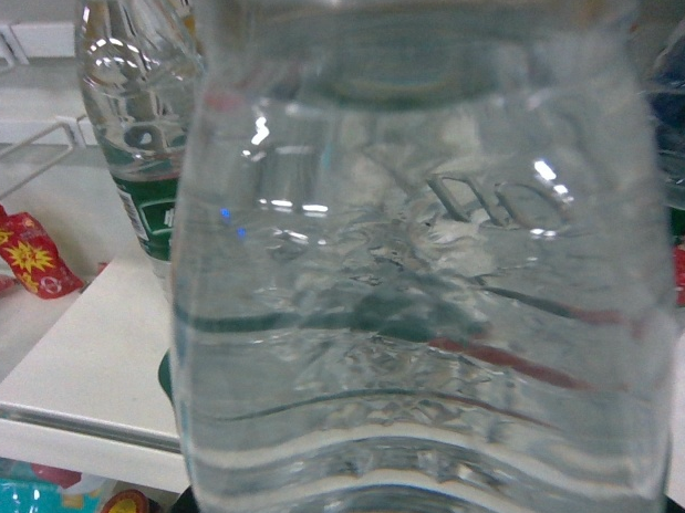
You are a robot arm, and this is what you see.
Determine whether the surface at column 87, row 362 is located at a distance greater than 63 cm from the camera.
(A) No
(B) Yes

(A) No

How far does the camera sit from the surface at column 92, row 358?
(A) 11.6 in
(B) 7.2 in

(A) 11.6 in

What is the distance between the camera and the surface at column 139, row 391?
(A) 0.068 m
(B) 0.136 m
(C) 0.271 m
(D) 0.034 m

(C) 0.271 m

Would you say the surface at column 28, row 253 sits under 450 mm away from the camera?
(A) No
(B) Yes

(A) No

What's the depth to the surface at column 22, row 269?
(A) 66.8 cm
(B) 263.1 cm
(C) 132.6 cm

(A) 66.8 cm

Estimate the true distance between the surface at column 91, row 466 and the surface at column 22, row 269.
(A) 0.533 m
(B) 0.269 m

(A) 0.533 m

